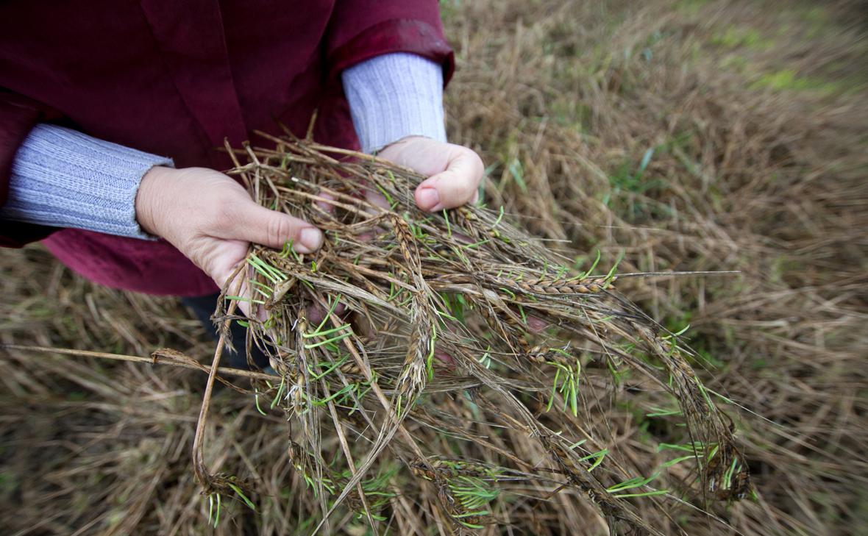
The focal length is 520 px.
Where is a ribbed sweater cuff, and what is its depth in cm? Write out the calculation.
Position in the image: (395, 99)
Endpoints: (347, 100), (442, 99)
Size in the image = √((442 - 347)² + (100 - 99)²) = 95 px
Physical size ≈ 8.5 cm
Depth = focal length × physical size / size in the image = 520 × 8.5 / 95 = 46.5 cm
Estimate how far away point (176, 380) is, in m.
0.679
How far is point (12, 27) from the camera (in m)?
0.318
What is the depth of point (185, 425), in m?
0.635
